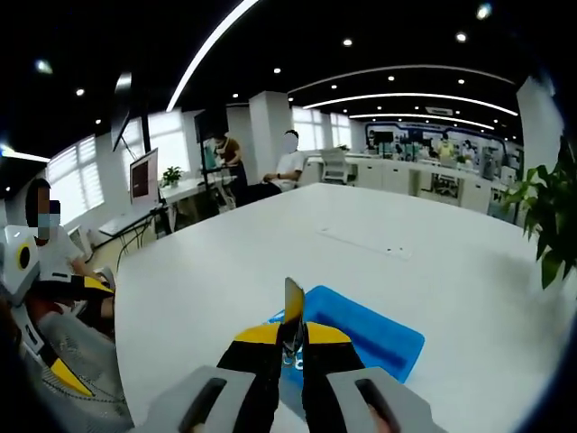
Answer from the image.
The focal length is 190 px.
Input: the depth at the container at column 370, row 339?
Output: 8.1 inches
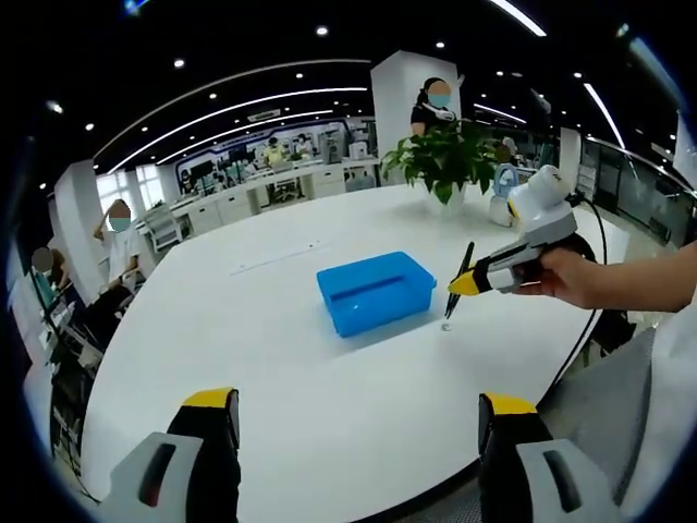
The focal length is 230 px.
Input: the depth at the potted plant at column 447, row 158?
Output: 21.4 inches
